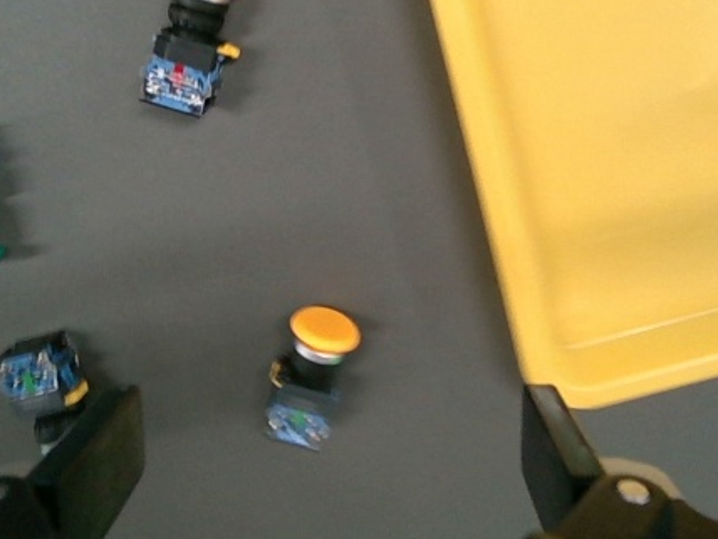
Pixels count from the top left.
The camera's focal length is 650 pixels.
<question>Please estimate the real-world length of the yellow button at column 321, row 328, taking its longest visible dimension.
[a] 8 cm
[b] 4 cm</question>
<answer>b</answer>
